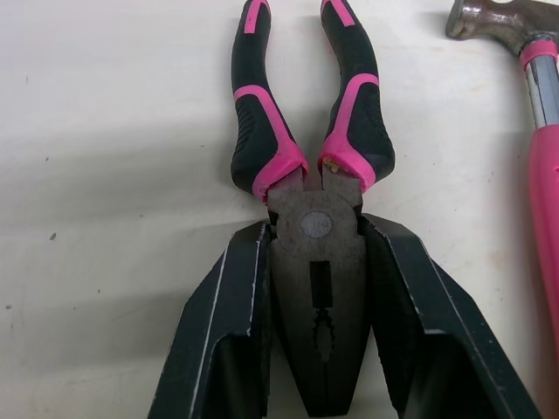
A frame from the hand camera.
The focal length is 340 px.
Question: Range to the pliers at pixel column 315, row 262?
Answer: Around 3.2 inches

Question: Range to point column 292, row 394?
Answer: Around 3.4 inches

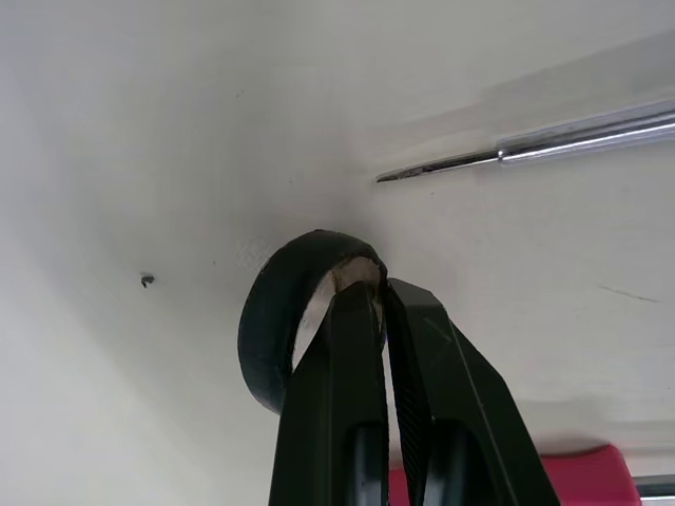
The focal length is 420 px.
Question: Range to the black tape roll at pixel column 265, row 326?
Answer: Around 3.1 inches

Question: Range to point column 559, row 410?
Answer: Around 4.5 inches

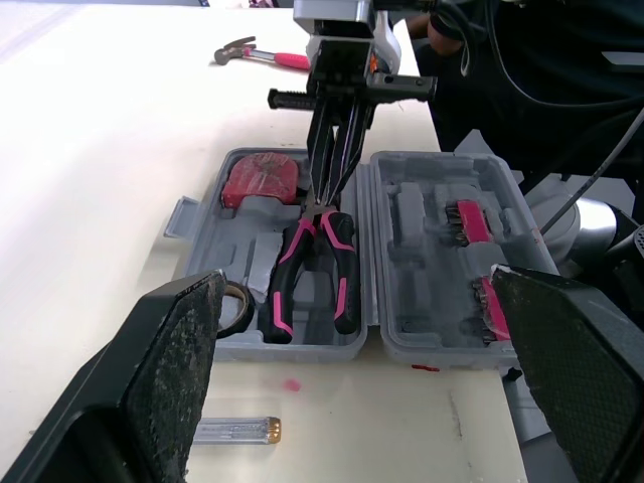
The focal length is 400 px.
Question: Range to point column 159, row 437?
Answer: Around 2.5 inches

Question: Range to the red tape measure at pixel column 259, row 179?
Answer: Around 12.2 inches

